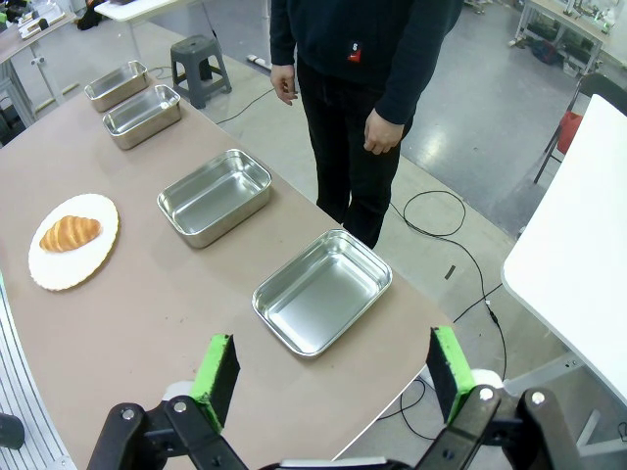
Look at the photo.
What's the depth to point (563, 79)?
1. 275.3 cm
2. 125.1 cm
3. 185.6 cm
1
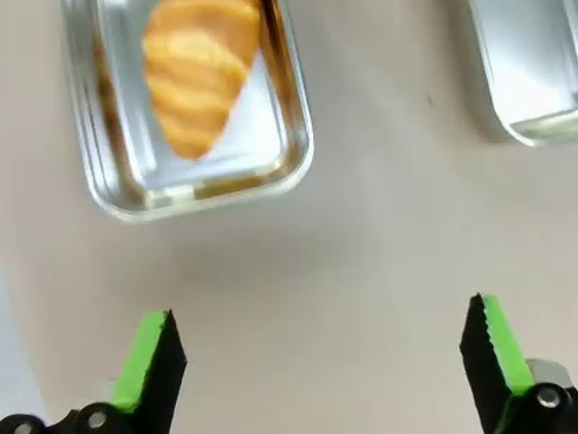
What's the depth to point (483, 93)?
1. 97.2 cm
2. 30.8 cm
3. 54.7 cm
2
